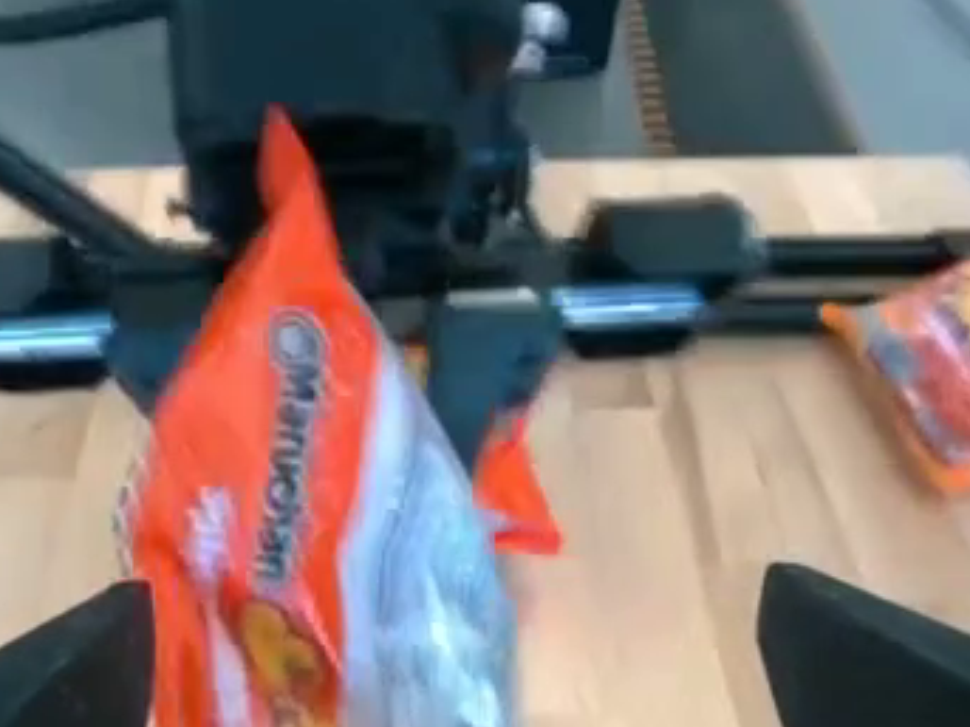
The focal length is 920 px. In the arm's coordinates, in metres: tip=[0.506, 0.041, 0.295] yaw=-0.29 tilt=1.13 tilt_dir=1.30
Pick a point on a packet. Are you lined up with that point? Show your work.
Packet: pixel (315, 705)
Going straight down, the gripper lands at: (445, 696)
Gap right in the image ≈ -0.017 m
Gap up in the image ≈ -0.003 m
Image right, in the arm's axes = (cos(yaw), sin(yaw)) = (cos(-0.29), sin(-0.29)) = (0.958, -0.286)
Image up, in the arm's axes = (-sin(yaw), cos(yaw)) = (0.286, 0.958)
Move = gap right · image right + gap up · image up = -0.017 · (0.958, -0.286) + (-0.003) · (0.286, 0.958) = (-0.017, 0.002) m
Goal = tip + move = (0.506, 0.041) + (-0.017, 0.002) = (0.489, 0.043) m
Length of the move = √((-0.017)² + 0.002²) = 0.017 m
Lined up (within 0.02 m)? 0.017 < 0.02, so yes
